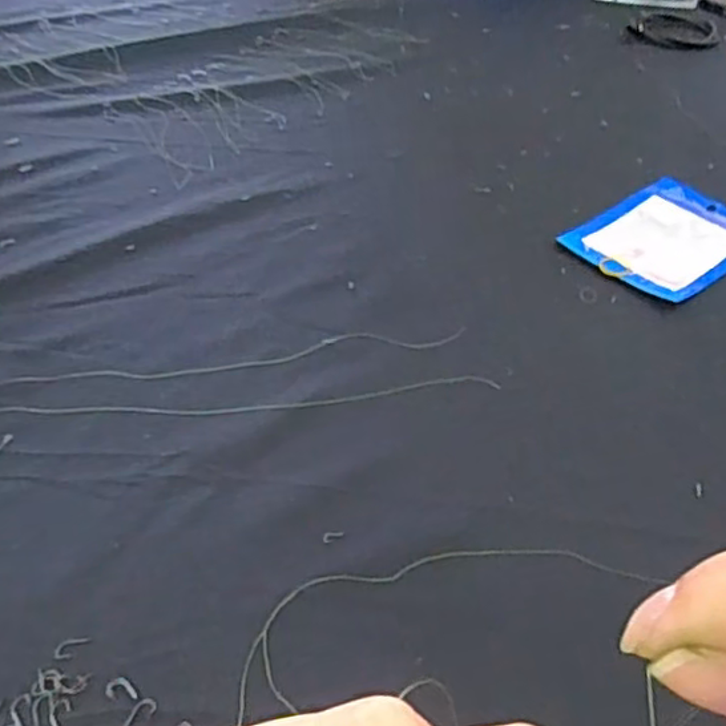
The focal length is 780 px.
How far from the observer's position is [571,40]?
2.543 ft

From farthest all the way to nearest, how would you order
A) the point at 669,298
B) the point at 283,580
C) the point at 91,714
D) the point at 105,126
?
1. the point at 105,126
2. the point at 669,298
3. the point at 283,580
4. the point at 91,714

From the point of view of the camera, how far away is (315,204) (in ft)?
1.898

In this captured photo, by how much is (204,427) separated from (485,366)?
16.2 cm

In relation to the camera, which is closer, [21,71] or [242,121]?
[242,121]

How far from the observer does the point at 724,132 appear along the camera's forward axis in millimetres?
643

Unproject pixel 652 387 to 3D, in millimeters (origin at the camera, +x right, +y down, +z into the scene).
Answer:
(168, 14, 440)

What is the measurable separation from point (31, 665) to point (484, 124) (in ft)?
1.704

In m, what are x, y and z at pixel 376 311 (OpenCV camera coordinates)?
(0.010, -0.032, 0.492)

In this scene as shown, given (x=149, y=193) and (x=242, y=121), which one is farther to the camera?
(x=242, y=121)

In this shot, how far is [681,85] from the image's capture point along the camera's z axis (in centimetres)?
69.8

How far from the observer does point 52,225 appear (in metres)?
0.570

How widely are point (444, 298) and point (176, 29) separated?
488 millimetres

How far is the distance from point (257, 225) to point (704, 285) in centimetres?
30.8

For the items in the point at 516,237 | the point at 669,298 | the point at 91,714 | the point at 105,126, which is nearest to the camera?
the point at 91,714

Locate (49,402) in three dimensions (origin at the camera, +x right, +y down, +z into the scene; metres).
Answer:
(-0.171, 0.022, 0.446)

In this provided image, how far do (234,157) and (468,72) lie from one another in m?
0.254

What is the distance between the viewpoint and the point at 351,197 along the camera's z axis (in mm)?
582

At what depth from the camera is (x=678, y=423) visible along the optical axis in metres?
0.420

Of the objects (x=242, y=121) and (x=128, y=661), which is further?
(x=242, y=121)

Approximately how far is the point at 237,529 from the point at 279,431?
0.063 metres

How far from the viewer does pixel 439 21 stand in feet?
2.709

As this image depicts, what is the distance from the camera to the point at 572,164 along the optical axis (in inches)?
24.07
